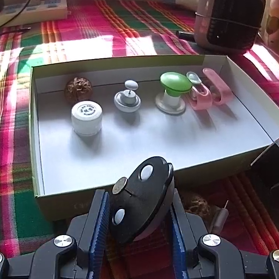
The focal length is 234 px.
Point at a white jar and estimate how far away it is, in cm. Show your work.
Position in the image: (86, 118)
Edge pixels: (86, 101), (86, 137)
Size in pixels = 137 - 101 = 36 px
True size ≈ 3.2 cm
Depth = focal length · true size / size in pixels = 234 · 3.2 / 36 = 20.8 cm
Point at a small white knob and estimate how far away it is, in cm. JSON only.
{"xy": [128, 99], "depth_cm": 22.0}
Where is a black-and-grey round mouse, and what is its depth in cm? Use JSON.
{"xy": [142, 204], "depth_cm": 10.1}
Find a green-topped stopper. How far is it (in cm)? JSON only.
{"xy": [174, 91], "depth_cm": 21.9}
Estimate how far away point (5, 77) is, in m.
0.25
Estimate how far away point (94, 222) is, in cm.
9.1
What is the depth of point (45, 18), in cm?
37.9
